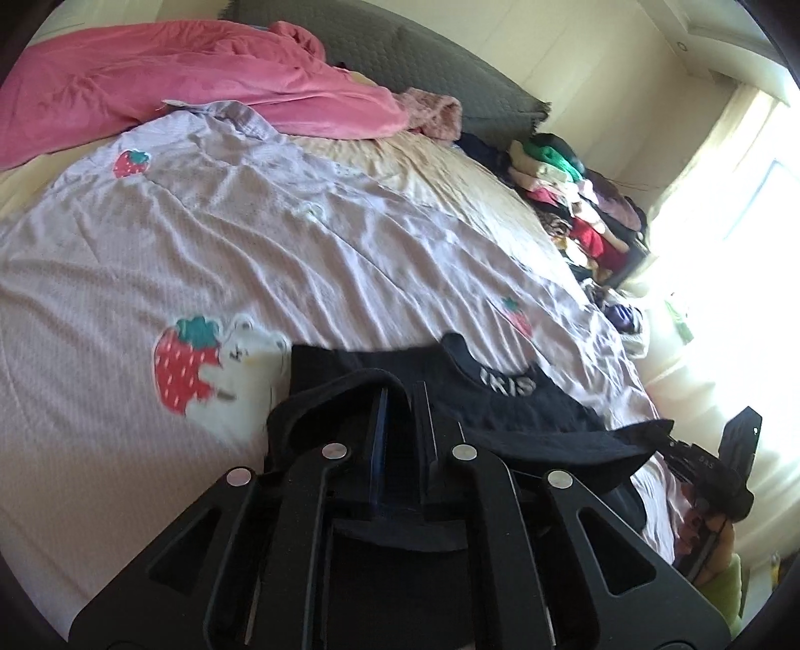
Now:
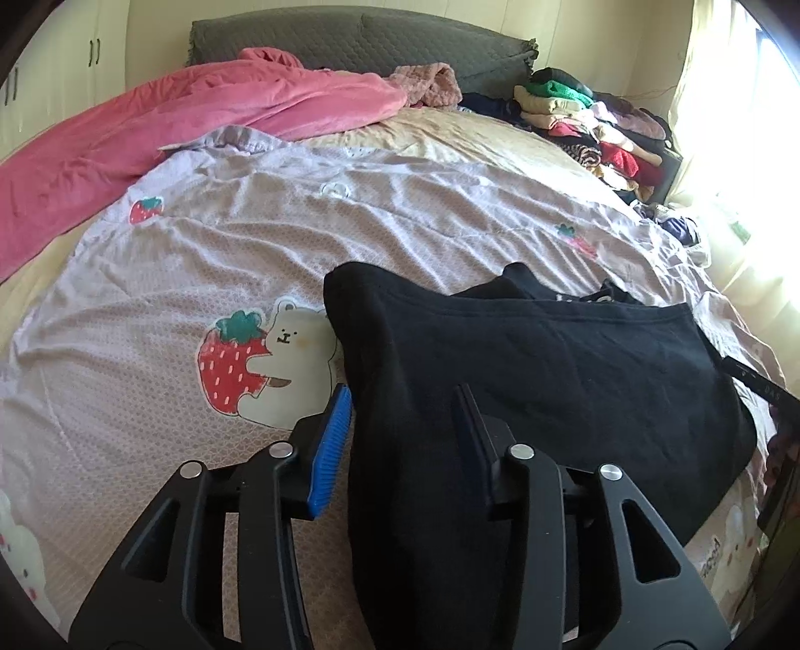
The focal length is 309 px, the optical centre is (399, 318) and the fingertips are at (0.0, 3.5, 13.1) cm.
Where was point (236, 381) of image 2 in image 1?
[187, 385]
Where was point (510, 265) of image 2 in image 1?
[449, 334]
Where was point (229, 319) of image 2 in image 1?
[189, 321]
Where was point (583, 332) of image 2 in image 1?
[495, 409]
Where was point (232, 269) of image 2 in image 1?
[200, 267]
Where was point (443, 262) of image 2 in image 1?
[390, 313]
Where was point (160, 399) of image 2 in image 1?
[113, 382]
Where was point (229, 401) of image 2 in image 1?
[178, 402]
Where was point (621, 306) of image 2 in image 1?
[539, 390]
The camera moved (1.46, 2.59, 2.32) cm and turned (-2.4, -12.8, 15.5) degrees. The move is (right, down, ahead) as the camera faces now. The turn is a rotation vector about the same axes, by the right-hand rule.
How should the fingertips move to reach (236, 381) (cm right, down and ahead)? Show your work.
Match in image 1: (187, 385)
Lens distortion: too large to triangulate
Depth by eye: about 15.6 cm
Right of the camera: about -9.3 cm
Down from the camera: about 3.6 cm
Offset = (right, down, depth) - fingertips = (-9.3, 3.6, 15.6) - (0.0, 3.5, 13.1) = (-9.3, 0.1, 2.5) cm
If I closed now, would that point be between the fingertips? no
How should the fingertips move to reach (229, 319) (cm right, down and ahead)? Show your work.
Match in image 1: (189, 321)
Lens distortion: too large to triangulate
Depth by eye: about 18.3 cm
Right of the camera: about -11.3 cm
Down from the camera: about 0.0 cm
Offset = (right, down, depth) - fingertips = (-11.3, 0.0, 18.3) - (0.0, 3.5, 13.1) = (-11.3, -3.5, 5.2) cm
If I closed now, would that point be between the fingertips? no
